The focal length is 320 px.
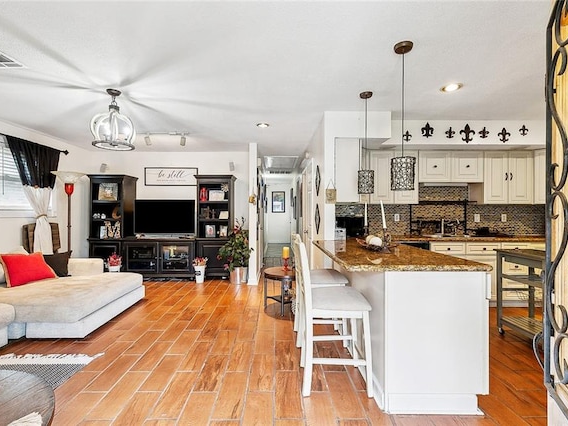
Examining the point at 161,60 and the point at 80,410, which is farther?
the point at 161,60

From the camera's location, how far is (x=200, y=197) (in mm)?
5783

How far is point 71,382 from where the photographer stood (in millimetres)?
2222

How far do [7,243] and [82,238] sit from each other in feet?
5.52

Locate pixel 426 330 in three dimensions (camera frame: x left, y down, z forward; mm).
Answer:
(-859, 710, 1956)

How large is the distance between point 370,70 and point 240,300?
3212 mm

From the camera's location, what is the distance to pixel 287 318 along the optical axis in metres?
3.64

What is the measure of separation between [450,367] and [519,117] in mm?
3519

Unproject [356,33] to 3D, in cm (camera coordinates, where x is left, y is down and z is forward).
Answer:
(-47, -117, 209)

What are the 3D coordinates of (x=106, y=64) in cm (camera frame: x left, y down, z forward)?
(139, -116, 247)

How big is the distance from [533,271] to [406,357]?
90.9 inches

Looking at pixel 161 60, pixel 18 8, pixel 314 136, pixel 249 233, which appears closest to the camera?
pixel 18 8

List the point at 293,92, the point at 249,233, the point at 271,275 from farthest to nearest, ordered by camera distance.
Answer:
the point at 249,233 > the point at 271,275 > the point at 293,92

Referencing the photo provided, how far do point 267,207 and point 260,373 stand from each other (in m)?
8.43

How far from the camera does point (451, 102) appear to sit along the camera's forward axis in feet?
11.3

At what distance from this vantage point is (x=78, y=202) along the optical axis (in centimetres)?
559

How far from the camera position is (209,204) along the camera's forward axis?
233 inches

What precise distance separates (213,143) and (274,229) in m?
5.87

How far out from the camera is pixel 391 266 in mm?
1905

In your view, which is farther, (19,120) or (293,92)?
(19,120)

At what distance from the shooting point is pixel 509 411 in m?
1.98

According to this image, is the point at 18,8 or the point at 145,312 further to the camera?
the point at 145,312

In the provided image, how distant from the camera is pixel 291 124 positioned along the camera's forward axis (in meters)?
4.18
